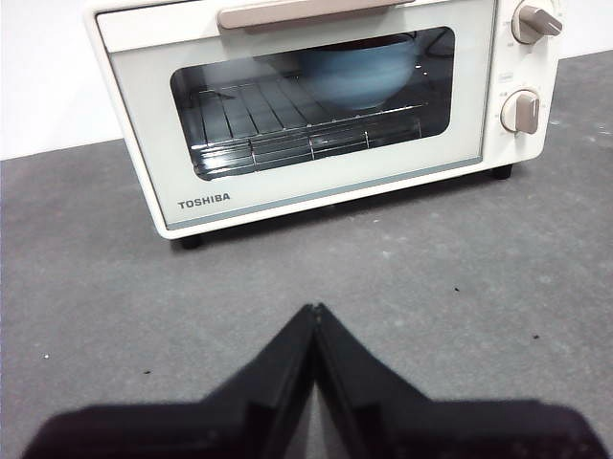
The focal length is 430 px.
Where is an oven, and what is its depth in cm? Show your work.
Location: (315, 104)
Edges: (121, 124), (546, 124)
Size in the image = 546 - 121 = 425 px
Real size: about 36.8 cm
Depth = focal length * real size / size in the image = 430 * 36.8 / 425 = 37.2 cm
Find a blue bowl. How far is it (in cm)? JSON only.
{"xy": [356, 70], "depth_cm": 34.2}
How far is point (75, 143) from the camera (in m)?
0.716
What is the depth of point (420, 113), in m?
0.375
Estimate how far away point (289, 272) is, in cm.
35.7
